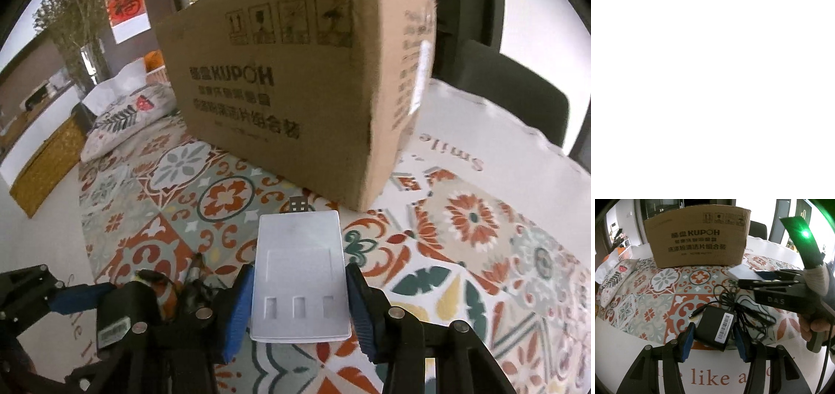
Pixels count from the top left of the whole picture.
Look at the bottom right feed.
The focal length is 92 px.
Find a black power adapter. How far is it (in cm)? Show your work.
Position in the image: (715, 329)
Edge pixels: (700, 320), (731, 333)
Size in the image = √((731 − 700)² + (333 − 320)²) = 34 px
Real size ≈ 4.1 cm
Depth = focal length × real size ÷ size in the image = 92 × 4.1 ÷ 34 = 11.1 cm
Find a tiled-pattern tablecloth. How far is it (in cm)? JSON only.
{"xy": [655, 295], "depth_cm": 17.1}
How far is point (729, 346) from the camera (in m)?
0.12
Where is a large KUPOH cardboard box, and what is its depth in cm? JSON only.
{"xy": [698, 239], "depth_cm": 16.1}
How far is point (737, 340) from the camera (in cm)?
9.3
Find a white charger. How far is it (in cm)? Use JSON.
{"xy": [743, 272], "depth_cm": 17.6}
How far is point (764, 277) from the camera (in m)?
0.17
